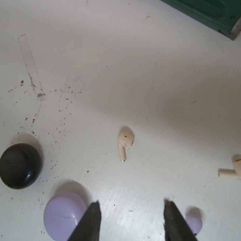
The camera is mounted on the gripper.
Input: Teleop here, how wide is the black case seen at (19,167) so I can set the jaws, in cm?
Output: 4.9
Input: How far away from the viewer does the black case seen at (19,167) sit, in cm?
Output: 20.6
